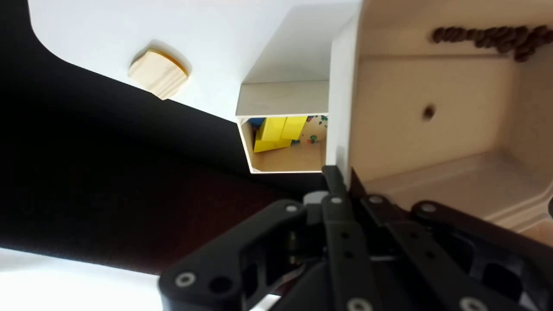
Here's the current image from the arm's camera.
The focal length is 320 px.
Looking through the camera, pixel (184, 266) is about 3.6 inches away.
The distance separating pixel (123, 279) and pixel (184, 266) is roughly 37.2 inches.
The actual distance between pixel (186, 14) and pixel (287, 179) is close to 28.2 inches.
